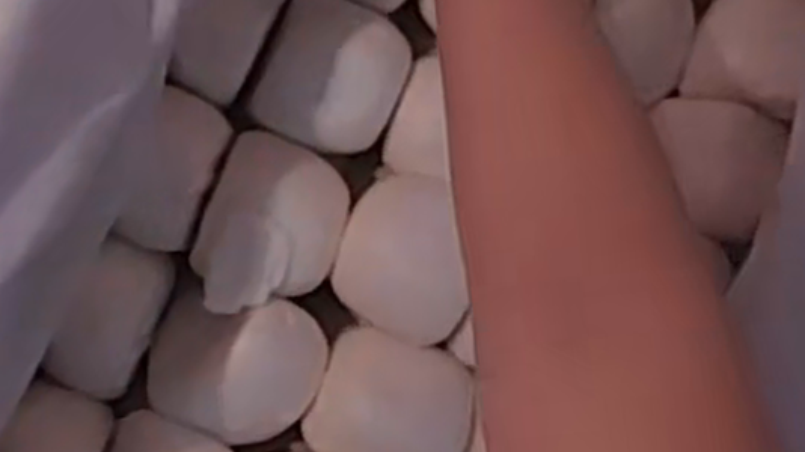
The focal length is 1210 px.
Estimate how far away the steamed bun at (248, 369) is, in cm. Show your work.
Edge pixels: (146, 369), (325, 369)
Real size ≈ 9.3 cm
Size in pixels = 325 - 146 = 179 px
Depth = focal length × real size / size in pixels = 1210 × 9.3 / 179 = 62.9 cm
